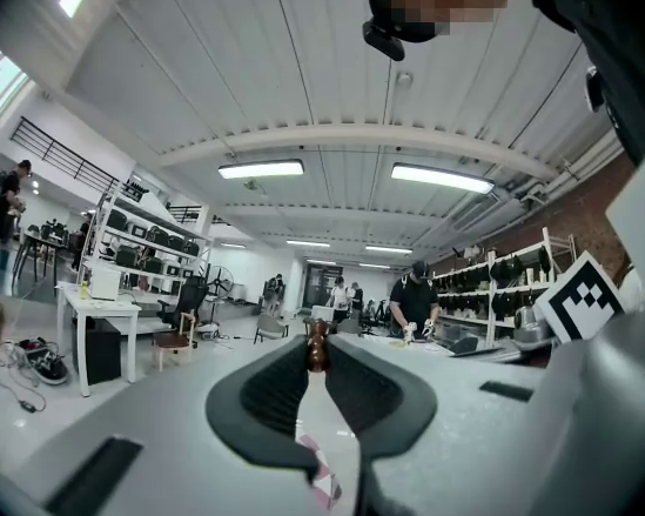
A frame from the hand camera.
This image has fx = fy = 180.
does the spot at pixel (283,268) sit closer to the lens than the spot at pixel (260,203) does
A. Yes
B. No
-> B. No
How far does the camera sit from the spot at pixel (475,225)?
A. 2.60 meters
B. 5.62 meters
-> A. 2.60 meters
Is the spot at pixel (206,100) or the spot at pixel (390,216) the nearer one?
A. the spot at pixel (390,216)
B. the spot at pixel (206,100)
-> B. the spot at pixel (206,100)
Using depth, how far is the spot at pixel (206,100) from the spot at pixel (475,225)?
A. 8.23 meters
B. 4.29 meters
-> B. 4.29 meters
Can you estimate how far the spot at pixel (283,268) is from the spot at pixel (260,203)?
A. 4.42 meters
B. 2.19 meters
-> B. 2.19 meters
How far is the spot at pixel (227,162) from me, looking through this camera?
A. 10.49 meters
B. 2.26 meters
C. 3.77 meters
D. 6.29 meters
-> B. 2.26 meters
